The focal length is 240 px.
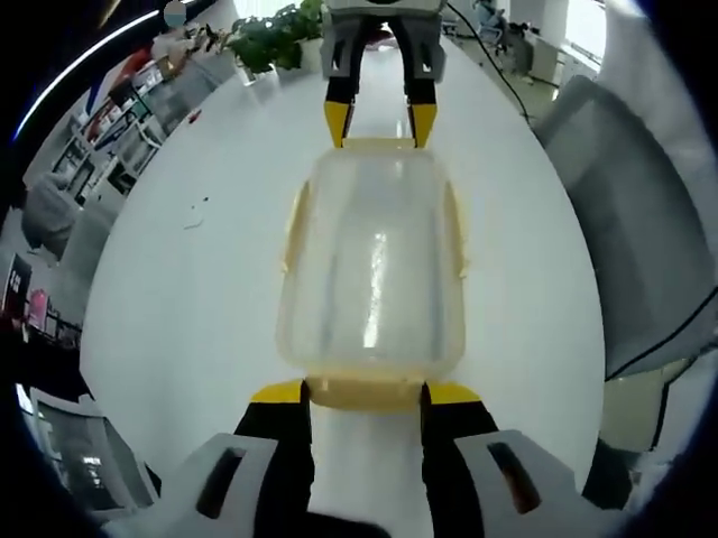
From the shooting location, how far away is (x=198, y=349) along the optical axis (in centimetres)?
24.2

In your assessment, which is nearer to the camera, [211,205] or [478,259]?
[478,259]

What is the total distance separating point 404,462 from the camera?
6.53 inches

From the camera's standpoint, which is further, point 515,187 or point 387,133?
point 387,133

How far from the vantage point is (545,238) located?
0.229 meters

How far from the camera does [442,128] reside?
329 millimetres

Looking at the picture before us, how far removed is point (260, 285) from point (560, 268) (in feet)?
1.174

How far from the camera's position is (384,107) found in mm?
379

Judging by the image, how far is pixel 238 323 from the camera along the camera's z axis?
24.8cm

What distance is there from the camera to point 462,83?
404 mm

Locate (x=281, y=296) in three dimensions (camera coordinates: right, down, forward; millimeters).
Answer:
(-90, 28, 245)

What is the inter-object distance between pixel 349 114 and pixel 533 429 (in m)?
0.345

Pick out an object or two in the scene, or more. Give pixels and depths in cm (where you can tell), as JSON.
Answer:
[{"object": "yellow end latch", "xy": [362, 391], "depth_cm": 11.7}, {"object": "clear plastic food container", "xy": [370, 269]}, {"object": "round white table", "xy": [191, 303], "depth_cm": 27.2}, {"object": "grey chair", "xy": [628, 202]}]

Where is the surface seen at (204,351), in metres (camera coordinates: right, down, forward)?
(-0.203, 0.103, 0.240)

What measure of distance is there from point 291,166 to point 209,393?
0.348 metres

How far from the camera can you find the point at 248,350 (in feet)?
0.765

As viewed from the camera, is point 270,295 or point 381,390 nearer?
point 381,390

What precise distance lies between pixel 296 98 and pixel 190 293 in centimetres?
50.7
